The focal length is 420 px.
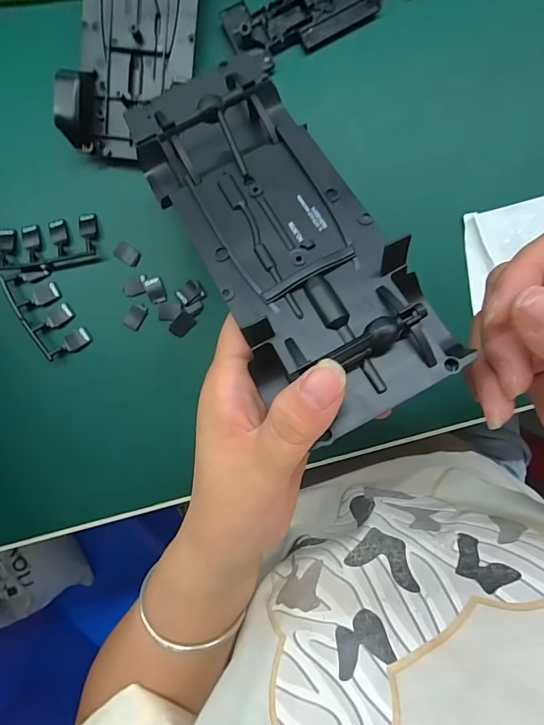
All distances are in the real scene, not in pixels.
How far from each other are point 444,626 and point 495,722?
0.03 meters

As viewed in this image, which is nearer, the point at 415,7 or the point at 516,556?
the point at 516,556

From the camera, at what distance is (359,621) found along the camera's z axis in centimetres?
16.7

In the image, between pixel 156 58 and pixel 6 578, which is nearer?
pixel 156 58

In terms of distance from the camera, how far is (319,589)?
18.2 centimetres

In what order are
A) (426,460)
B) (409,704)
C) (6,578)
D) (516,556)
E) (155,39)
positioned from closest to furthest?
(409,704)
(516,556)
(155,39)
(426,460)
(6,578)

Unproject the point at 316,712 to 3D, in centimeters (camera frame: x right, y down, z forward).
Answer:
(1.7, 13.1, 15.5)

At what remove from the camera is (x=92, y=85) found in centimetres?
24.9

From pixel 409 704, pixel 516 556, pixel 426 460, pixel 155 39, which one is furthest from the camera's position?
pixel 426 460

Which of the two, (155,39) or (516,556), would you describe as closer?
(516,556)

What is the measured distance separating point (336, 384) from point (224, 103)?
0.448 ft

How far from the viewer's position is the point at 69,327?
0.27 meters

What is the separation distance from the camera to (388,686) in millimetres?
152

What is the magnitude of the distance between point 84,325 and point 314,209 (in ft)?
0.58

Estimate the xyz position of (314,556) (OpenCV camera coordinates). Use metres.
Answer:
(0.020, 0.093, 0.199)

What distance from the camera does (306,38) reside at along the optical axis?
25.9 cm

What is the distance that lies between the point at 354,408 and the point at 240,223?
9.0cm

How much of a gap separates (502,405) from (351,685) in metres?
0.12

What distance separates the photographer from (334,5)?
25.7cm

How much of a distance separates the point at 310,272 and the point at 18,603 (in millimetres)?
1148

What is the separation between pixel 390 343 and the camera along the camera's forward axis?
15.4 centimetres

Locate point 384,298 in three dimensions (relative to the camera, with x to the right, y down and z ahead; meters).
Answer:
(0.042, -0.024, 0.156)

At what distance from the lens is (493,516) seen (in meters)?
0.20
